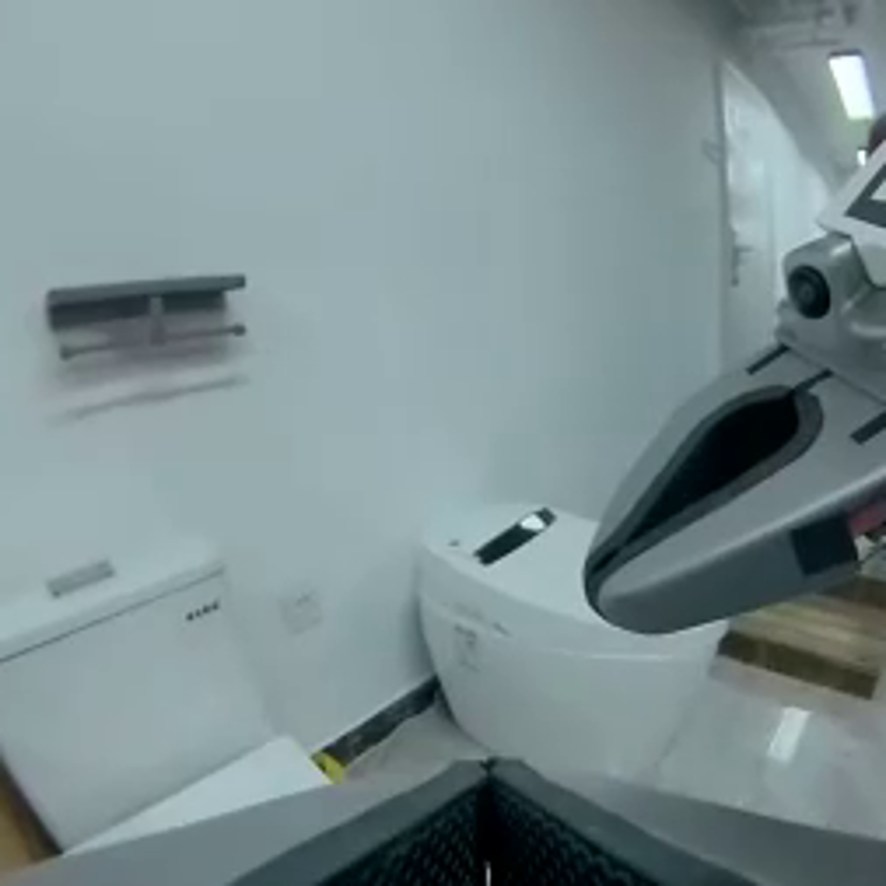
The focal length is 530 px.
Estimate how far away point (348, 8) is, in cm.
87.1
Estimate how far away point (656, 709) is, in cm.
98.4
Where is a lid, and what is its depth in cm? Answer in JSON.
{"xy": [89, 593], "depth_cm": 55.1}
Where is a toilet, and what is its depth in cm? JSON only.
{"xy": [548, 688], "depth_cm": 101.3}
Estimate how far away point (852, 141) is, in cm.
355.1
